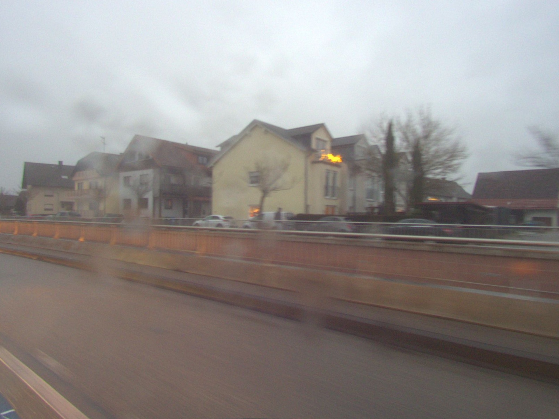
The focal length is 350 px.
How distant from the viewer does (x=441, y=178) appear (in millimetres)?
25424

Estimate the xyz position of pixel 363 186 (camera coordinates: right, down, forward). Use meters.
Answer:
(7.55, -2.00, 32.01)

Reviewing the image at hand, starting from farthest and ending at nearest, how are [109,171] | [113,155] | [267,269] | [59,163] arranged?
[59,163], [113,155], [109,171], [267,269]

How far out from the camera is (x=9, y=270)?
865 cm

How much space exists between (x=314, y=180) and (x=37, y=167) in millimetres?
64740

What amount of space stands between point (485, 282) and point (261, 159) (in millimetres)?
20918

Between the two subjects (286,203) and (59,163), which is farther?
(59,163)

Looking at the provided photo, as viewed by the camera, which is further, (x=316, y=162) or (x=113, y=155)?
(x=113, y=155)

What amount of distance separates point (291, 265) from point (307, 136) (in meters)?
15.1

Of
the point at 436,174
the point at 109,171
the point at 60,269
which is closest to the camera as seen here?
the point at 60,269

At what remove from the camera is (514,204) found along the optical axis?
2125 inches

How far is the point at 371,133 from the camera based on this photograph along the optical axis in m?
29.1

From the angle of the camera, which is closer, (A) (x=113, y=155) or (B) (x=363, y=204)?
(B) (x=363, y=204)

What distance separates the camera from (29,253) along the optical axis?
11.5 meters

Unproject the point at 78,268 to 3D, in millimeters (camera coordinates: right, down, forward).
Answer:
(-5598, 1594, 9345)

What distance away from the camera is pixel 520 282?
11279mm

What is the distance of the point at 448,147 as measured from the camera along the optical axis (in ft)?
79.6

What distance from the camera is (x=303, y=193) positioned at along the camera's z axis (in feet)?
90.7

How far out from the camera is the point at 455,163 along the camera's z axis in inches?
983

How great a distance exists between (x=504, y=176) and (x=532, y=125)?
5313 cm

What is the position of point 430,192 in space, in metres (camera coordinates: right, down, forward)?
(10.98, -1.18, 26.18)

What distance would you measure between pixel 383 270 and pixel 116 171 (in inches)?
1542

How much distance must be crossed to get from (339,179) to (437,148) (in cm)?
837
